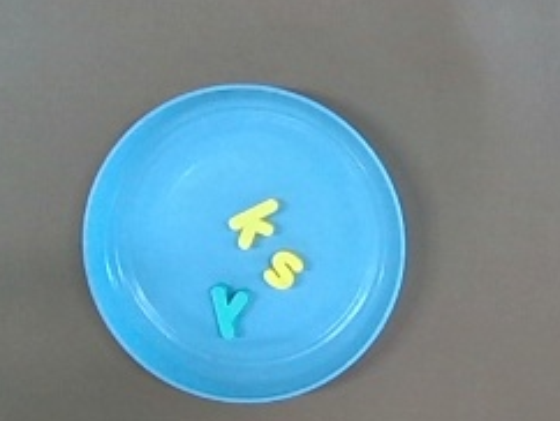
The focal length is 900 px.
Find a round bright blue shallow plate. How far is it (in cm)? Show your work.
Location: (223, 151)
Endpoints: (84, 244), (403, 244)
Apparent span = 403 − 84 = 319 px
Real span ≈ 19.6 cm
Depth = focal length × real span ÷ apparent span = 900 × 19.6 ÷ 319 = 55.3 cm
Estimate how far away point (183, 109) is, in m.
0.55
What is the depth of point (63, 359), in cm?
58.2
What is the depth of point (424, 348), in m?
0.58
